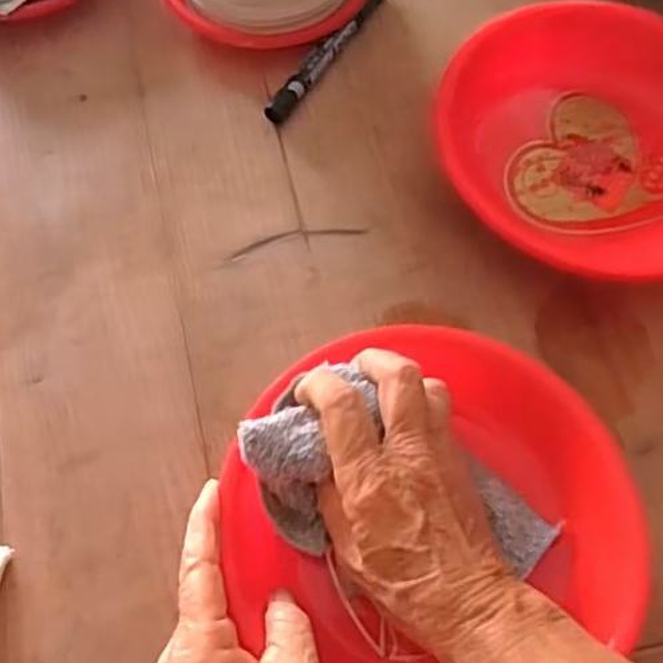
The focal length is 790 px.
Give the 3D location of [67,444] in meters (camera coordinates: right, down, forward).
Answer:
(-0.137, 0.058, 0.403)

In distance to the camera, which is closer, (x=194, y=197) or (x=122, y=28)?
(x=194, y=197)

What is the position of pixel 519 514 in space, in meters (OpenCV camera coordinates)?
(0.091, 0.089, 0.389)

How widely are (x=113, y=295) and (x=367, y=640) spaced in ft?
0.743

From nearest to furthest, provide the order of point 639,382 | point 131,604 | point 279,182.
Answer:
point 131,604
point 639,382
point 279,182

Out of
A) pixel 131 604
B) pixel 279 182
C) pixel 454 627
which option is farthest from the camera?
pixel 279 182

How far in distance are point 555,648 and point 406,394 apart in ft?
0.381

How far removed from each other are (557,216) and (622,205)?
0.039 metres

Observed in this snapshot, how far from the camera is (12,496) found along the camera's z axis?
391 millimetres

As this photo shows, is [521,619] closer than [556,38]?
Yes

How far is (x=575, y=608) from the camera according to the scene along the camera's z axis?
36.2cm

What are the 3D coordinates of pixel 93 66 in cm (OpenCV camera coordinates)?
(-15.5, -17.3, 50.3)

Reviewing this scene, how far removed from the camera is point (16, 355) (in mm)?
422

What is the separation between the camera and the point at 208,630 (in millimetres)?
311

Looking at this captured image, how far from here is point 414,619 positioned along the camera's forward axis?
1.064 ft

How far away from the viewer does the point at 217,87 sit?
1.658 feet

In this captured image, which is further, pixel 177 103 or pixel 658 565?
pixel 177 103

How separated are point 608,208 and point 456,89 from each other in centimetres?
11.3

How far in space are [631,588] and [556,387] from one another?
0.095 m

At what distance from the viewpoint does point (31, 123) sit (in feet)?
1.581

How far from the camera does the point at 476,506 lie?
0.356 metres

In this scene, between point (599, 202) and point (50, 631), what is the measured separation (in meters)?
0.374

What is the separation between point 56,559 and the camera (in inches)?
14.96
